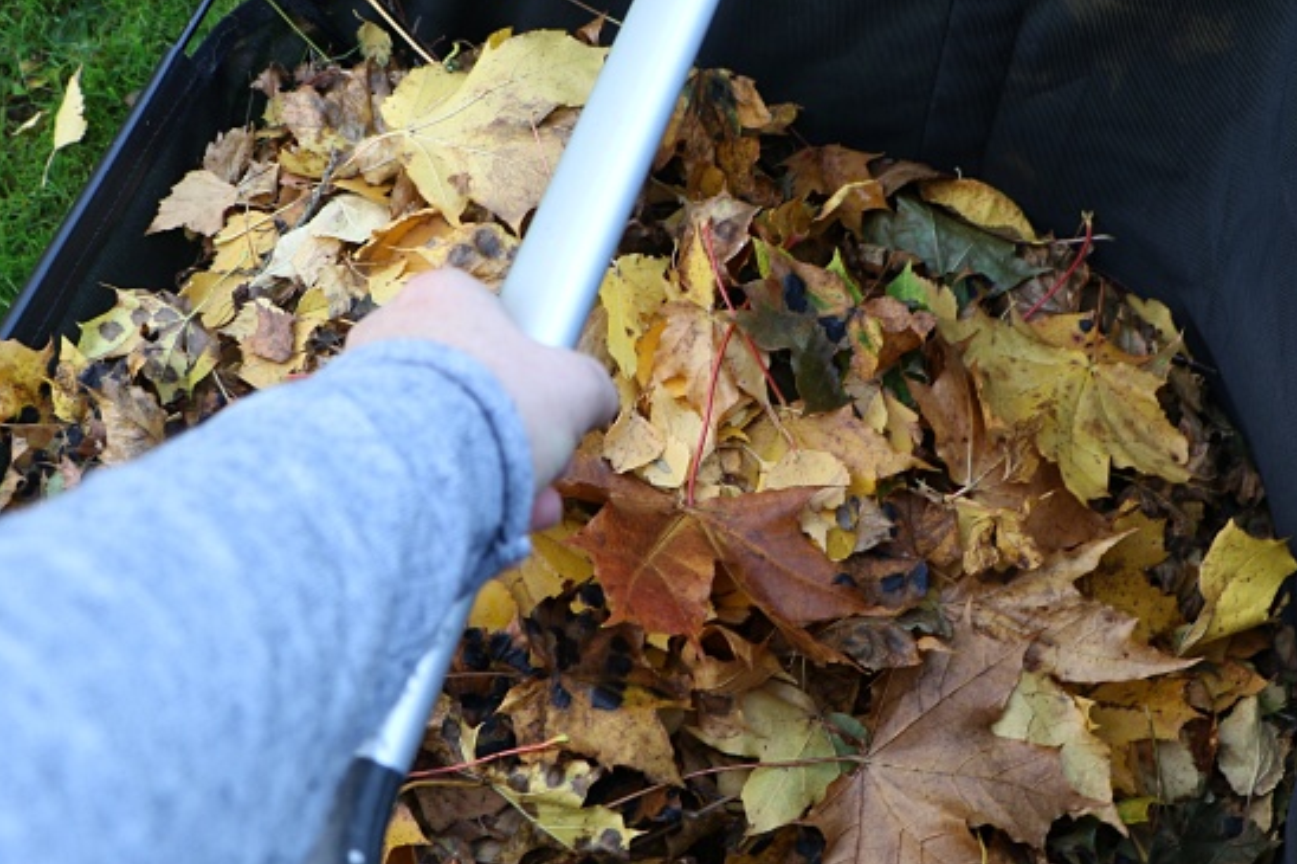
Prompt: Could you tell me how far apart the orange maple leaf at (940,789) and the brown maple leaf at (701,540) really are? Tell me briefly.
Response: Around 15.9cm, point to point.

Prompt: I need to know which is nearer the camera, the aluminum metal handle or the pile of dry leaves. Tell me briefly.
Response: The aluminum metal handle, by the look of it.

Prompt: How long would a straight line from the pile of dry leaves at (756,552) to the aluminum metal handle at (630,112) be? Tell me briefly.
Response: 23.5cm

